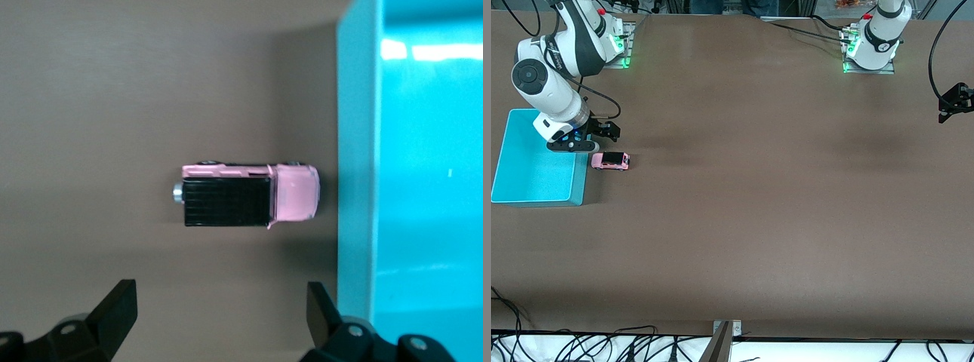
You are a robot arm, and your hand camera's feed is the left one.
In this photo, does the jeep at (249, 194) lie less than 0.1 m from the point the shot was taken from?
Nope

In this photo, does point (29, 102) lie less than 0.5 m from the point the shot was taken from?
Yep

In this photo, does point (370, 341) lie less than 0.07 m from the point the shot was taken from?
Nope

In this photo, does point (69, 125) lie less than 0.66 m from the point the shot was taken from?
Yep

In this photo, does point (156, 26) lie less than 0.1 m from the point the shot was taken from?
Nope

In this photo, does point (225, 20) lie less than 0.1 m from the point the shot was taken from?
Nope

Distance, point (212, 298) to the jeep at (249, 194) in m?
Around 0.132 m

How far does the camera sit from point (212, 298) in m?
Around 0.301 m

